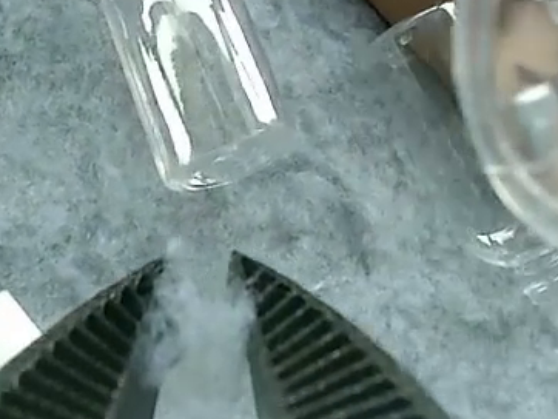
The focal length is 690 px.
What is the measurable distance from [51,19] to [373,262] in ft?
0.439

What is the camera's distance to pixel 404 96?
0.290 metres

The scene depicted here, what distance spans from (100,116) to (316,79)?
0.093m

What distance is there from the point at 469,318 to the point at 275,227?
0.083 m

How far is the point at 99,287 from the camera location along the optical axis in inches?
7.30

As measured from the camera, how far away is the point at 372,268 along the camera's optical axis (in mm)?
244

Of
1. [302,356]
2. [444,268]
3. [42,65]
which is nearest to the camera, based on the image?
[302,356]

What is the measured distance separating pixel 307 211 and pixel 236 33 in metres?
0.071

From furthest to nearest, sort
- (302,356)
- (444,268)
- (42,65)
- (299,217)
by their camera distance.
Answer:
(444,268)
(299,217)
(42,65)
(302,356)

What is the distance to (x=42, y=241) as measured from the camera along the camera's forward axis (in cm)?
18.1

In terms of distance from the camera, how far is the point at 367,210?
253 millimetres

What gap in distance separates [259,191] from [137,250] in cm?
5.1

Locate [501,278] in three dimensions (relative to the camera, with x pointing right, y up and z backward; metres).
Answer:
(0.084, -0.026, -0.278)

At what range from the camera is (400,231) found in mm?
258

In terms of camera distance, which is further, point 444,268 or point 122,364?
point 444,268

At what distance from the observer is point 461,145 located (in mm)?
297

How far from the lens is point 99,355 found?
111mm

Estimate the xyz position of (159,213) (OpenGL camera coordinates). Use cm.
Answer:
(-3.5, -0.1, -20.5)

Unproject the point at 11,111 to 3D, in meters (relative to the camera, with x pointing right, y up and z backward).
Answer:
(-0.076, 0.028, -0.190)

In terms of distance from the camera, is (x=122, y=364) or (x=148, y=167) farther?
(x=148, y=167)

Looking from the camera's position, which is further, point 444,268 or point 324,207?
point 444,268

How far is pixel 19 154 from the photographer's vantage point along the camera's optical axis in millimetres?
186

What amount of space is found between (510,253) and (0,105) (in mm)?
198
